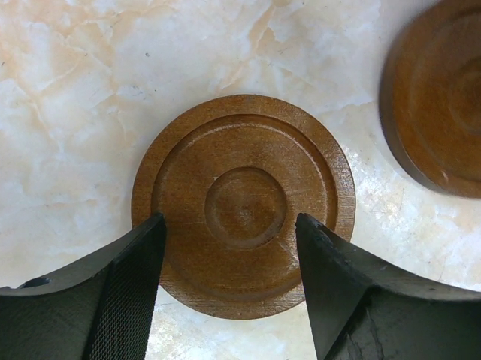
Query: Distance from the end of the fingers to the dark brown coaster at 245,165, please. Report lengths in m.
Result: 0.030 metres in a straight line.
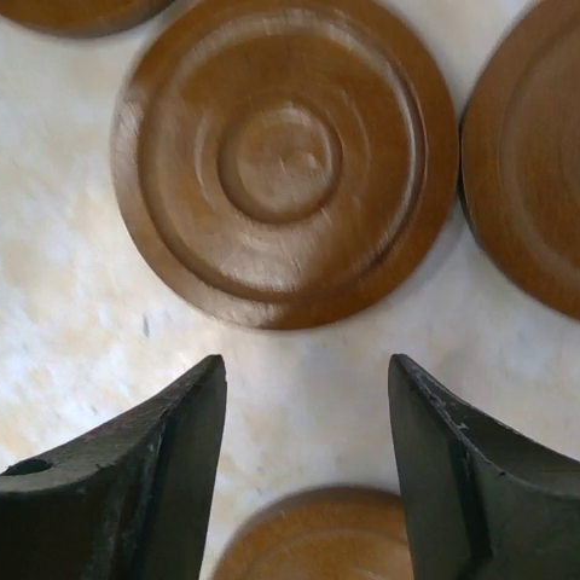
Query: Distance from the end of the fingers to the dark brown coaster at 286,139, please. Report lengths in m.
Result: 0.071 metres in a straight line.
